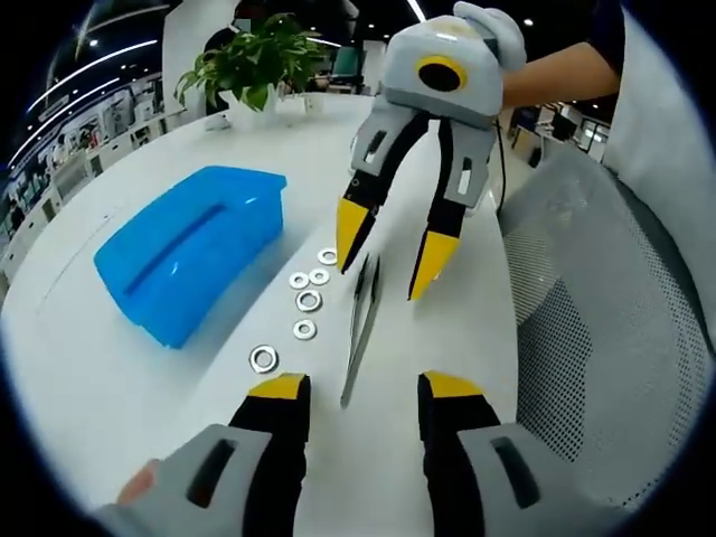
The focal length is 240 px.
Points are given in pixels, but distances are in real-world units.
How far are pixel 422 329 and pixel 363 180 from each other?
0.111 metres

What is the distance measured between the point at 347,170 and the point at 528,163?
16.601 feet

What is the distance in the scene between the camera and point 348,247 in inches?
6.26

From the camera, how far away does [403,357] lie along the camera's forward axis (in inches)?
5.76

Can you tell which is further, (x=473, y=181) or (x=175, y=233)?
(x=175, y=233)

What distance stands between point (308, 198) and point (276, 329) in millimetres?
172

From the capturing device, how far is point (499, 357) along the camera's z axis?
0.148 m

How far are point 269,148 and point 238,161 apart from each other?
0.255ft

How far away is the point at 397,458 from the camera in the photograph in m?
0.100

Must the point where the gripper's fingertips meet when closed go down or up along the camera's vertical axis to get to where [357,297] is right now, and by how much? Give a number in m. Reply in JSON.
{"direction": "up", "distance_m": 0.038}

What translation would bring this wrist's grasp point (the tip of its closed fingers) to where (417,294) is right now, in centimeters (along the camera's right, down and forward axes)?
(3.3, -4.2, 3.7)

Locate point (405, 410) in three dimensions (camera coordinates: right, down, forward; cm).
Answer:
(2.6, 8.4, 12.1)

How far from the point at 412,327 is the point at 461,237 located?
136mm

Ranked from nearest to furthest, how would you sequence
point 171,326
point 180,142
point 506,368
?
point 171,326
point 506,368
point 180,142

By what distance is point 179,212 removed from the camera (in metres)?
0.191

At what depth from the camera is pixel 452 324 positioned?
167 millimetres

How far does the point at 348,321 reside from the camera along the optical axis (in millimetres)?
162

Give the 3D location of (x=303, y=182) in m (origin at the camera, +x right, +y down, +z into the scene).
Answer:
(-0.078, -0.117, 0.297)

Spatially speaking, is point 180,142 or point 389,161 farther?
point 180,142

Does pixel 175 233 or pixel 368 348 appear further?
pixel 175 233

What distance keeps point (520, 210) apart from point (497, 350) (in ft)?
0.761

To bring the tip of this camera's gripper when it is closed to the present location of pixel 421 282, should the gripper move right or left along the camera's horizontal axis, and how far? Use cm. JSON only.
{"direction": "right", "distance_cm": 3.5}

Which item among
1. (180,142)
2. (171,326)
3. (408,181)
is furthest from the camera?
(180,142)

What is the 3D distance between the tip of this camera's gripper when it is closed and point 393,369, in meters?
0.029

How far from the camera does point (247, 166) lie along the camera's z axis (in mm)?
331

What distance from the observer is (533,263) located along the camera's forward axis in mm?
243

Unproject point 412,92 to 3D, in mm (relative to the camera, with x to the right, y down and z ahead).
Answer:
(31, -108, 112)
